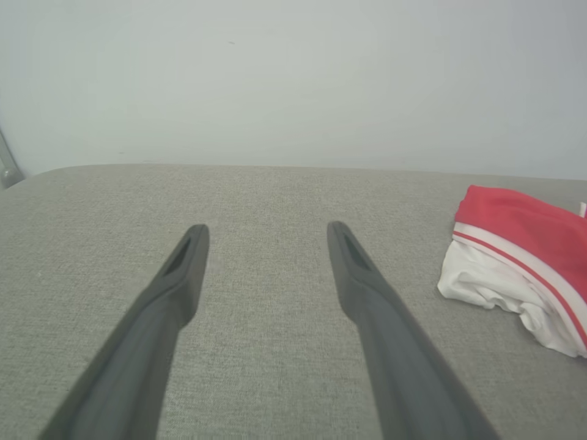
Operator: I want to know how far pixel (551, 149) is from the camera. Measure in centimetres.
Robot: The camera is 64.7 cm from pixel (551, 149).
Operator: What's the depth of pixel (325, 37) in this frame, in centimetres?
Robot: It's roughly 53.2 cm from the lens.
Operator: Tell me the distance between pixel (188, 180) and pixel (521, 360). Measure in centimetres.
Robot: Best guess: 39.5 cm.
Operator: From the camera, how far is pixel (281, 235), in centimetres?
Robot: The camera is 30.1 cm from pixel (281, 235).
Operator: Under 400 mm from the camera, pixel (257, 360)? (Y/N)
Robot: Y
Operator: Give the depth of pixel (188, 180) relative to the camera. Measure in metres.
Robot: Around 0.411 m.
